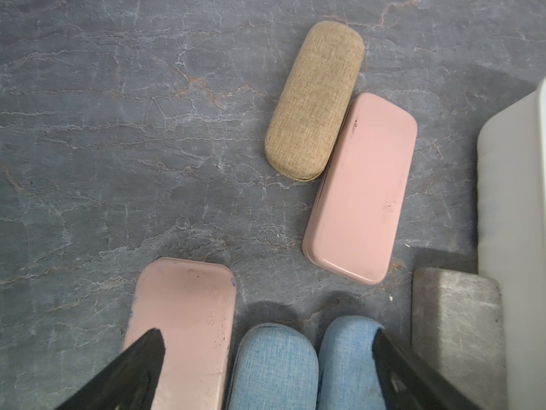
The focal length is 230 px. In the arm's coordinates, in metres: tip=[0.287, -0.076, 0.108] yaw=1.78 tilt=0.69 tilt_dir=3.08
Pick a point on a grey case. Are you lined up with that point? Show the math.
Grey case: at (455, 319)
Where the gripper would land if it went straight down: (243, 295)
Gap right in the picture ≈ 0.174 m
Gap up in the picture ≈ -0.019 m
Picture right, in the arm's axes = (cos(yaw), sin(yaw)) = (cos(1.78), sin(1.78)) = (-0.208, 0.978)
Picture up, in the arm's axes = (-sin(yaw), cos(yaw)) = (-0.978, -0.208)
Move = gap right × picture right + gap up × picture up = 0.174 × (-0.208, 0.978) + (-0.019) × (-0.978, -0.208) = (-0.018, 0.174) m
New position = tip + move = (0.287, -0.076) + (-0.018, 0.174) = (0.269, 0.098) m
Distance to move = √((-0.018)² + 0.174²) = 0.175 m
Lined up (within 0.02 m)? 0.175 ≥ 0.02, so no
